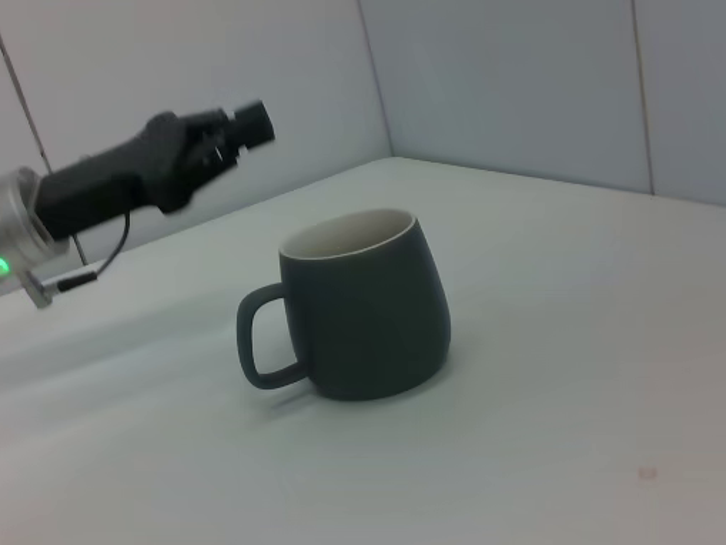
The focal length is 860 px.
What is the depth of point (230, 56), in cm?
90.8
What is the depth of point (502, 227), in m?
0.70
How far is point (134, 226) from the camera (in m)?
0.92
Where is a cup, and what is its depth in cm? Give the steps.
Position in the image: (360, 287)
Opposite edges: (237, 338), (440, 287)
Size in pixels = sqrt((440 - 237)^2 + (338 - 287)^2) = 209 px
Physical size: about 12.0 cm
Distance from the camera = focal length * physical size / size in pixels = 860 * 12.0 / 209 = 49.4 cm
